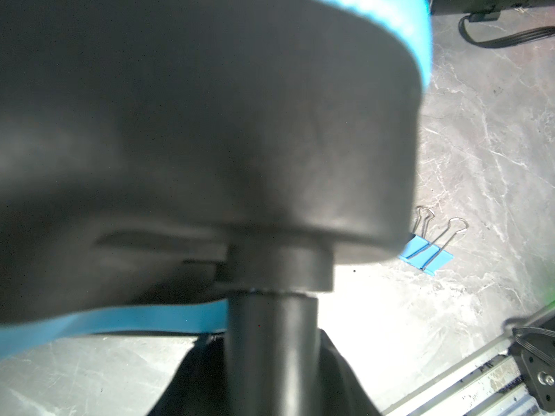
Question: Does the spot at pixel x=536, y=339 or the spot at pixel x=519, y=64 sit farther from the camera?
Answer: the spot at pixel x=519, y=64

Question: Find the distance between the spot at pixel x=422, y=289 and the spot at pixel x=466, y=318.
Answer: 0.064 meters

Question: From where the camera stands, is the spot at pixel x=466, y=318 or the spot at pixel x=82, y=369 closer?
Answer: the spot at pixel x=82, y=369

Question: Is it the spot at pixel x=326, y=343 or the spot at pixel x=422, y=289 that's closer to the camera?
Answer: the spot at pixel x=326, y=343

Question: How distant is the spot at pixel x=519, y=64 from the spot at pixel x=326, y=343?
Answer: 0.524 meters

